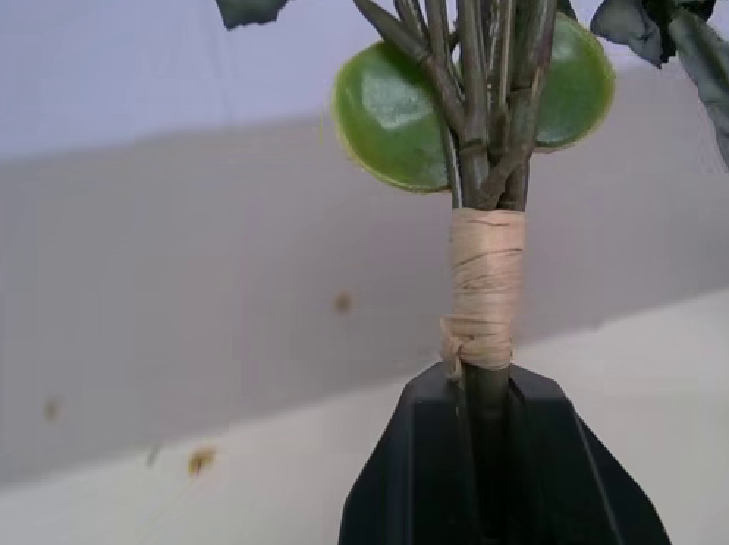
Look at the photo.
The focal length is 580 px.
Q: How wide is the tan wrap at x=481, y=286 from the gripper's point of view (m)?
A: 0.010
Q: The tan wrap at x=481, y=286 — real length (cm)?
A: 2.3
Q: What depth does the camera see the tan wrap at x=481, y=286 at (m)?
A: 0.085
